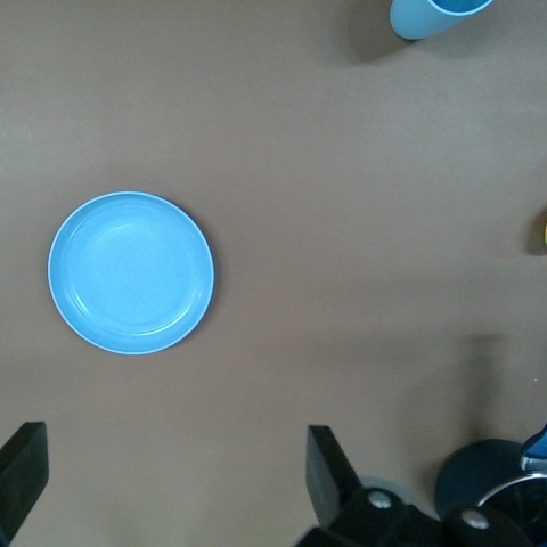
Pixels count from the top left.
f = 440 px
- Is the blue plate at (x=130, y=262)'s width bigger than 10 centimeters? True or false?
= true
